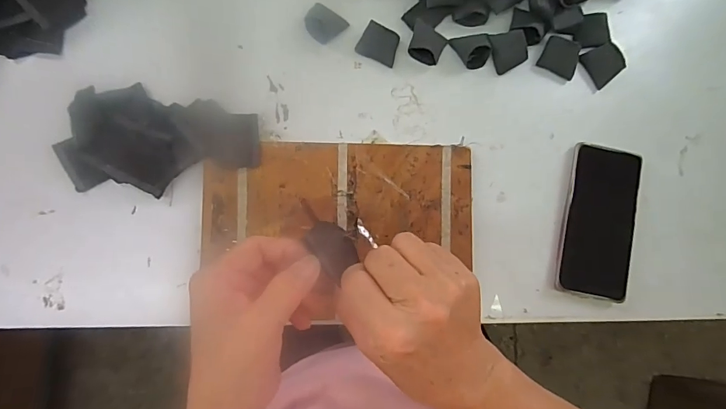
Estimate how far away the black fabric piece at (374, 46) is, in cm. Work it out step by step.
Edges: (356, 45), (393, 65)
True size across the view: about 4.5 cm
Size in pixels = sqrt((393 - 356)^2 + (65 - 45)^2) = 42 px
Focal length: about 410 px
Depth = focal length * true size / size in pixels = 410 * 4.5 / 42 = 43.9 cm
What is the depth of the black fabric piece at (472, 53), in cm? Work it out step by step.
Edges: (448, 43), (490, 43)
True size across the view: about 4.5 cm
Size in pixels = 490 - 448 = 42 px
Depth = focal length * true size / size in pixels = 410 * 4.5 / 42 = 43.9 cm
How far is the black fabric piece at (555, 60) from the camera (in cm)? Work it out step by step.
Edges: (544, 48), (577, 63)
True size across the view: about 4.1 cm
Size in pixels = sqrt((577 - 544)^2 + (63 - 48)^2) = 36 px
Depth = focal length * true size / size in pixels = 410 * 4.1 / 36 = 46.7 cm
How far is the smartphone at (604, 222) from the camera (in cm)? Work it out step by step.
Edges: (608, 147), (589, 296)
True size across the view: about 16.1 cm
Size in pixels = sqrt((608 - 589)^2 + (296 - 147)^2) = 150 px
Depth = focal length * true size / size in pixels = 410 * 16.1 / 150 = 44.0 cm
